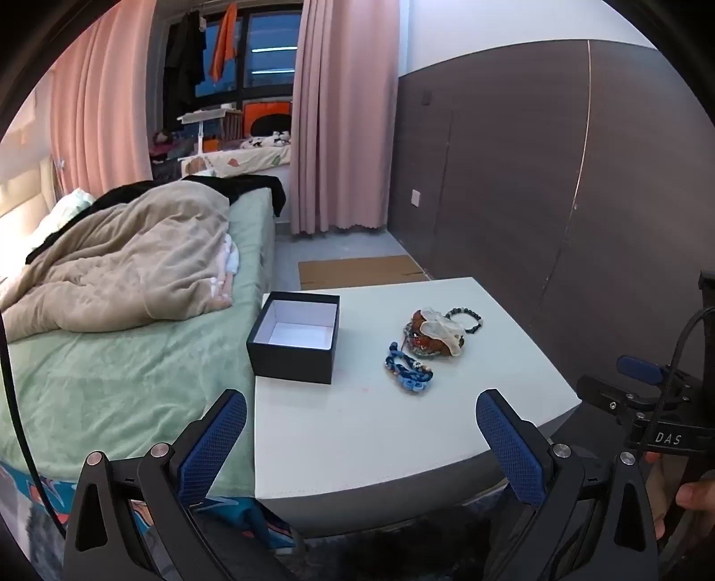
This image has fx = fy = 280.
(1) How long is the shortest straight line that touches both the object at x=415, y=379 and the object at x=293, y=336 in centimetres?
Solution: 7.2
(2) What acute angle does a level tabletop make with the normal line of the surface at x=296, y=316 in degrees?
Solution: 2
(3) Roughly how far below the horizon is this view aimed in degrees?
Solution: 32
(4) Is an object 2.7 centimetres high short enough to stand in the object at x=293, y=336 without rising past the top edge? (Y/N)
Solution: Y
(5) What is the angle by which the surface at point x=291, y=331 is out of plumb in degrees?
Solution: 87
